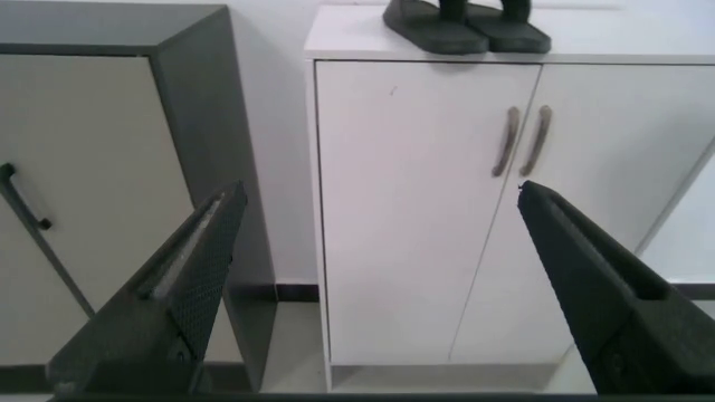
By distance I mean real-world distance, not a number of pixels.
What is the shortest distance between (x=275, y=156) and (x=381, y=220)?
1.070 ft

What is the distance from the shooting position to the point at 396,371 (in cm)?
82.3

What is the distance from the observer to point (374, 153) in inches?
17.15

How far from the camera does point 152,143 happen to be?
420 millimetres

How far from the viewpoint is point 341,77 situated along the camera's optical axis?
0.380 m

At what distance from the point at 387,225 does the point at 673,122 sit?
0.363 m

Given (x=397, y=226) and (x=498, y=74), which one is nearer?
(x=498, y=74)

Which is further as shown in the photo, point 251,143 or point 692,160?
point 251,143

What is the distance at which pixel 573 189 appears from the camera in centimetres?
48.1

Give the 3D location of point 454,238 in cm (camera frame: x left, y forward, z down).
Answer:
(-14.0, 52.3, 4.6)

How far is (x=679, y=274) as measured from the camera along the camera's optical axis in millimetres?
1072

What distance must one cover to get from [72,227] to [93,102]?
206mm

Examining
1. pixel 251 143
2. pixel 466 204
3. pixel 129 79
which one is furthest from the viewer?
pixel 251 143

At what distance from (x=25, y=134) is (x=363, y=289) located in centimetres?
47.4

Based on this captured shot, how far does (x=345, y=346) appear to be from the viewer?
0.689 metres

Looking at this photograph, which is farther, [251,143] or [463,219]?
[251,143]

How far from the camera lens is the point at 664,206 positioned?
1.656 ft

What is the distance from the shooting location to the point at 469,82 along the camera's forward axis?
15.23 inches

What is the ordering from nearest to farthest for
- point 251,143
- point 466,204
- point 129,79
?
point 129,79 < point 466,204 < point 251,143

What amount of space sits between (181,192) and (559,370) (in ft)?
2.543

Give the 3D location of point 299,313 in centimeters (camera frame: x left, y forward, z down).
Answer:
(14.5, 96.9, 28.2)

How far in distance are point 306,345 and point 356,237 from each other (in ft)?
1.645

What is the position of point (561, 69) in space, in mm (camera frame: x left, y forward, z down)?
(-216, 384, -143)
